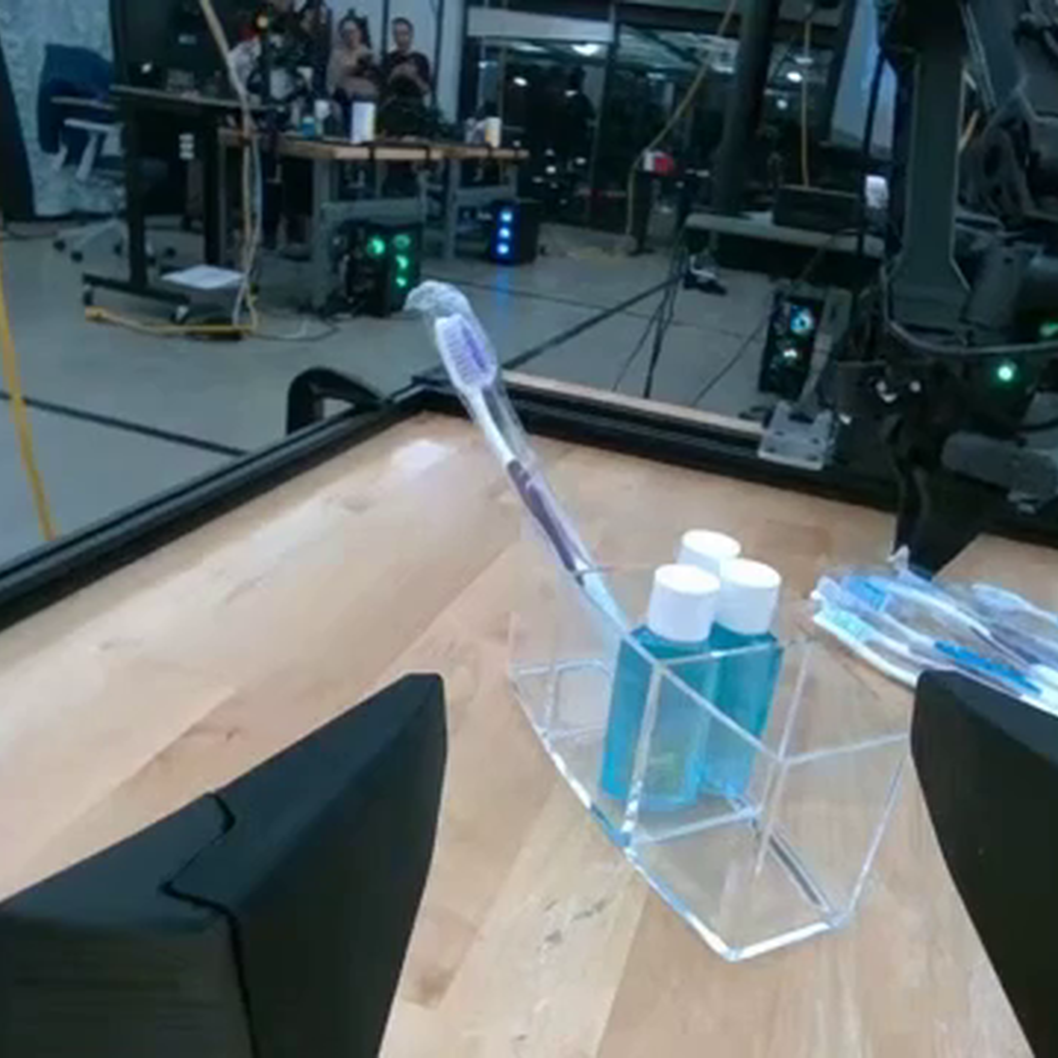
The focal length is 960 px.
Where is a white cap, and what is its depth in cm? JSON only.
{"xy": [680, 615], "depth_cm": 32.7}
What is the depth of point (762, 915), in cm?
31.1
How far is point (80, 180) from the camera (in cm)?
422.4
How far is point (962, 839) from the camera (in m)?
0.10
